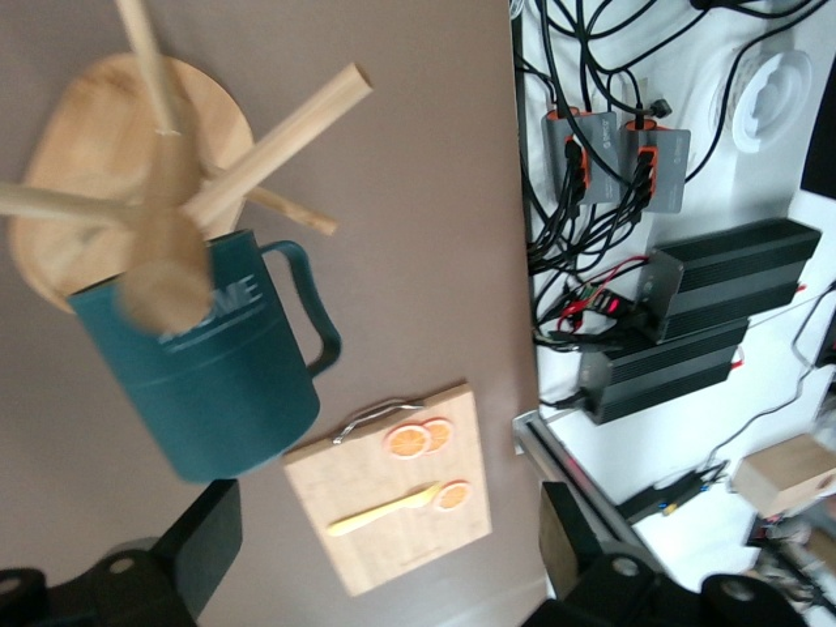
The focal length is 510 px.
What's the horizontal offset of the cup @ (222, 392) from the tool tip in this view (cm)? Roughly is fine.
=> left by 7 centimeters
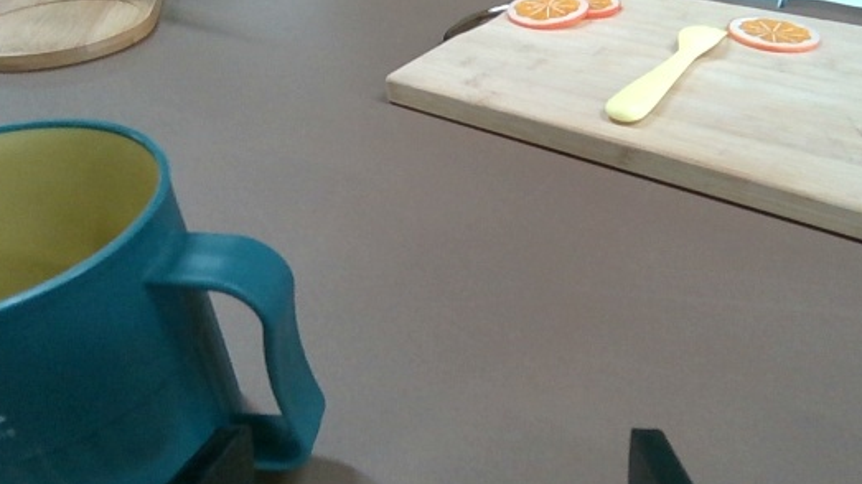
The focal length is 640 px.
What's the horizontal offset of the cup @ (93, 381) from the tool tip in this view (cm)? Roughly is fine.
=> left by 7 centimeters
